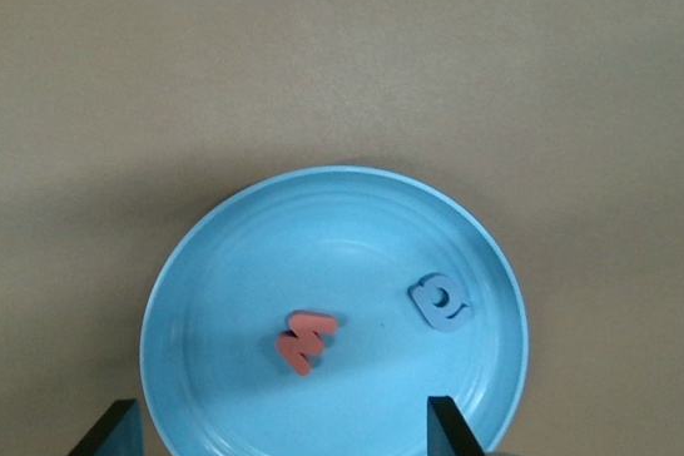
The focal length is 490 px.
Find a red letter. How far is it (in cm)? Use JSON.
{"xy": [308, 342], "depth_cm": 25.5}
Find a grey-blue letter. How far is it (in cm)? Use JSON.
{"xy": [440, 305], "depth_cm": 25.9}
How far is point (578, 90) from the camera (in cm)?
25.4
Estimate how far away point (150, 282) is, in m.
0.26
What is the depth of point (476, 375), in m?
0.27
